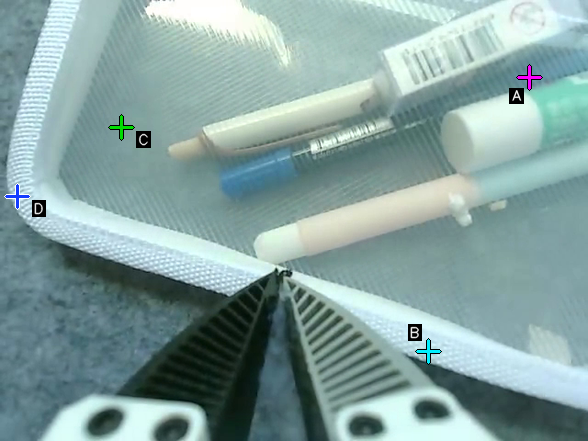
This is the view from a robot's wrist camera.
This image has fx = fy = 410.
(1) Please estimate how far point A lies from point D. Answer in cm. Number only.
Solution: 18.3
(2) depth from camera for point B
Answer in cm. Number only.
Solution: 13.7
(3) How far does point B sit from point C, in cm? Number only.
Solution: 13.1
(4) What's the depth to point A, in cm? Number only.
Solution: 15.2
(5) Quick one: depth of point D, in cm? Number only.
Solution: 13.7
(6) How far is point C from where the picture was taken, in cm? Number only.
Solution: 14.9
